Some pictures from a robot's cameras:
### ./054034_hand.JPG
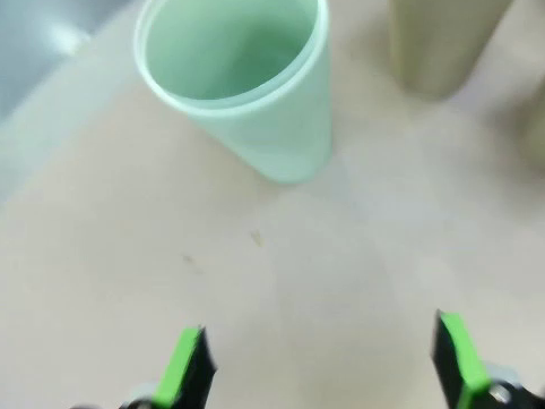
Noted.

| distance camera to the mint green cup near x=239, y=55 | 24 centimetres |
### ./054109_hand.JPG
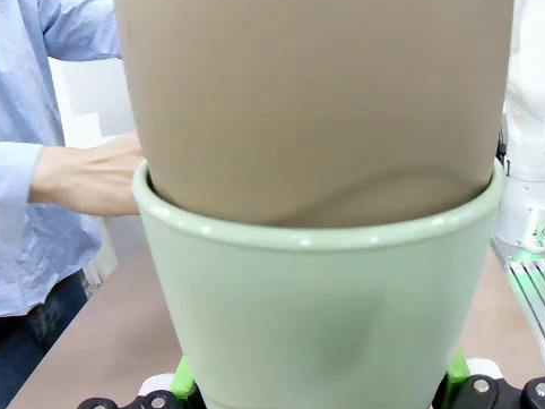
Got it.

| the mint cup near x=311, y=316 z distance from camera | 6 centimetres |
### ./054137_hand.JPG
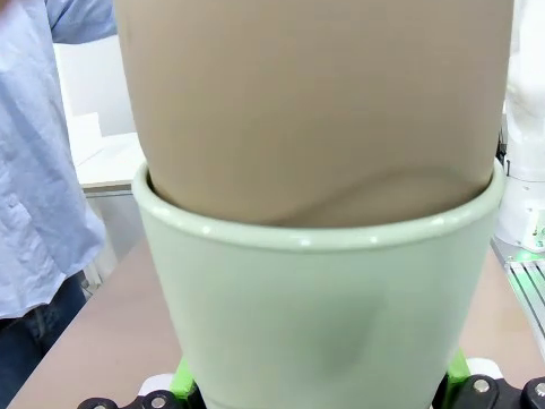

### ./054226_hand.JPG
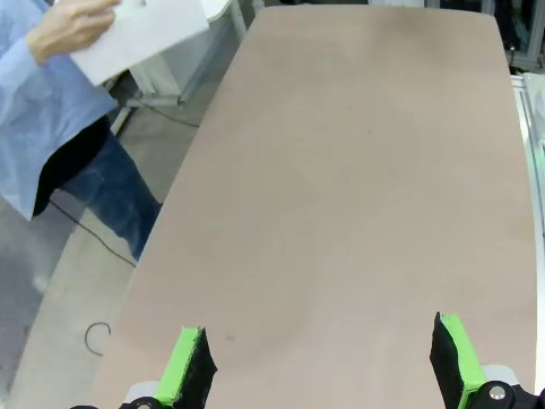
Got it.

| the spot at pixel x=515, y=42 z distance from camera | 187 centimetres |
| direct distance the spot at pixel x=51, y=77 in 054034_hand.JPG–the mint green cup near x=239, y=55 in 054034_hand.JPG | 173 centimetres |
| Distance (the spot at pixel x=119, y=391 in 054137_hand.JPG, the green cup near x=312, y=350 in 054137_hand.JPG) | 42 centimetres |
